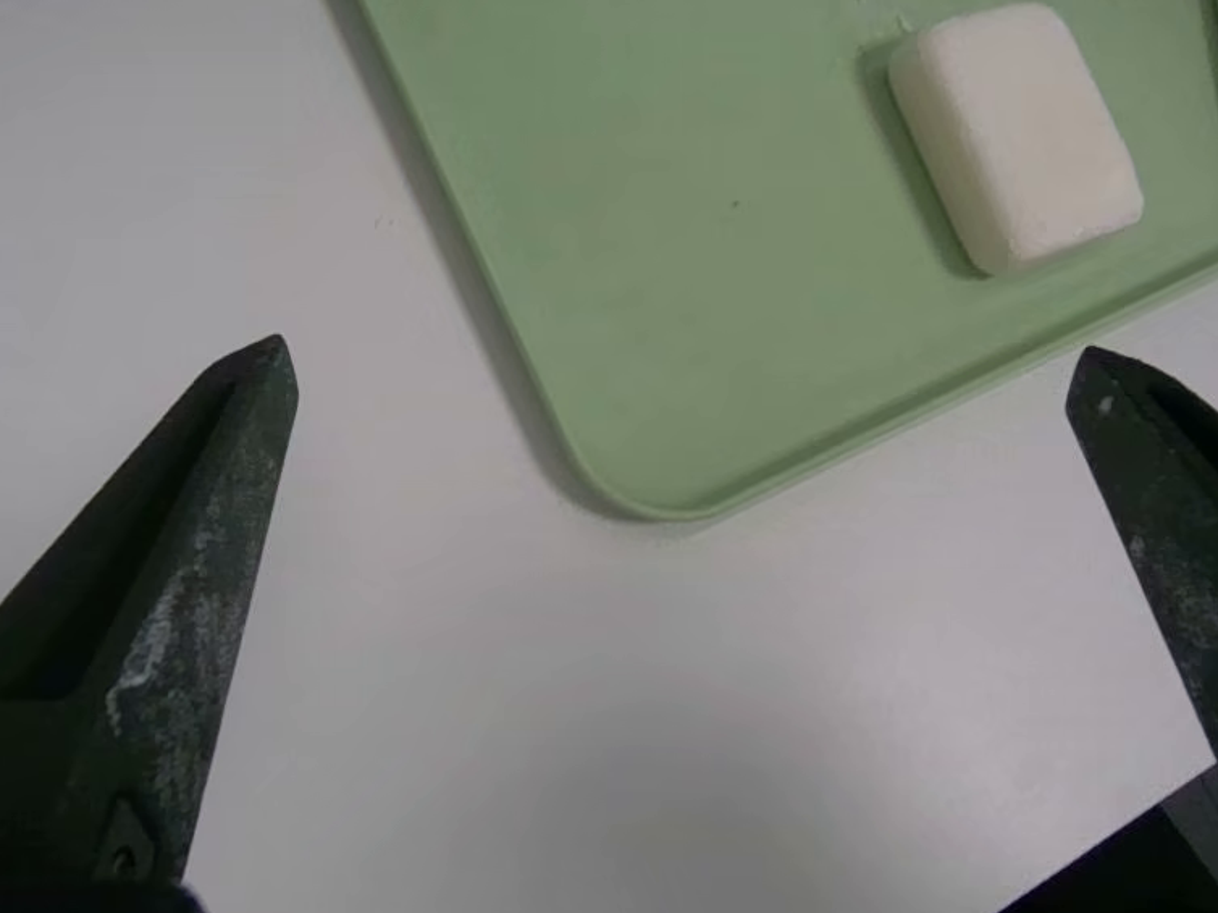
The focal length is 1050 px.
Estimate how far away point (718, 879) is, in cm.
28.7
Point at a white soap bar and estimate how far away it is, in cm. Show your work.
Position in the image: (999, 97)
Opposite edges: (962, 17), (1067, 247)
Size in pixels = √((1067 − 962)² + (247 − 17)²) = 253 px
Actual size ≈ 8.3 cm
Distance = focal length × actual size / size in pixels = 1050 × 8.3 / 253 = 34.4 cm
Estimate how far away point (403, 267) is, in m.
0.306
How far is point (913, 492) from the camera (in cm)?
32.8
